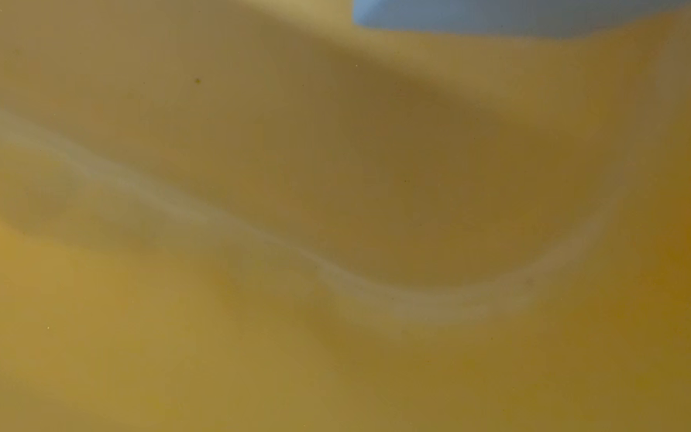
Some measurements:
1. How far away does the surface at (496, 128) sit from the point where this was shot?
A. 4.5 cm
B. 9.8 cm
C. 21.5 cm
B
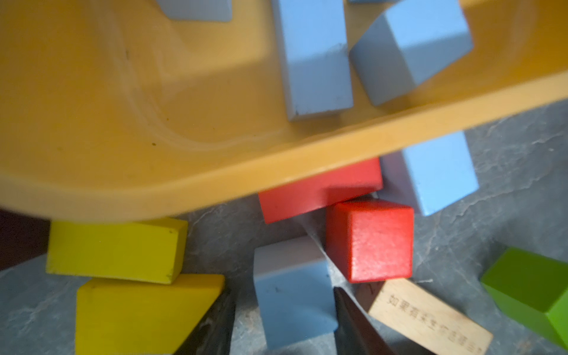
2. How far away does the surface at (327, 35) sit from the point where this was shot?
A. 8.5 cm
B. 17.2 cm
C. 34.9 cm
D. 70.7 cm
A
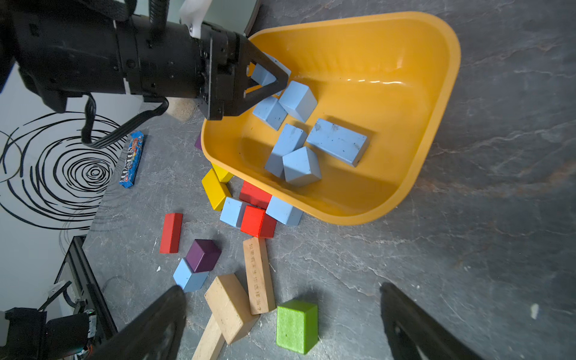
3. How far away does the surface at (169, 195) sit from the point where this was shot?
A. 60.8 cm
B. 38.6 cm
B
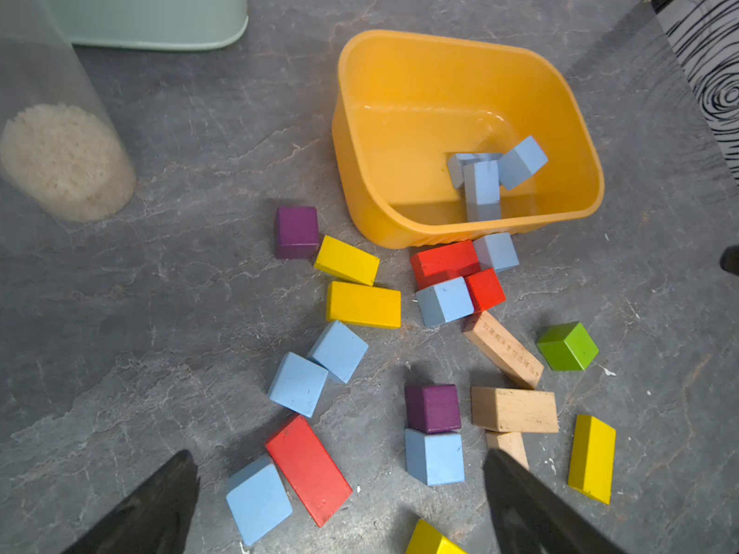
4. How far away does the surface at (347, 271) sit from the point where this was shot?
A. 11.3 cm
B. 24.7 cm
B
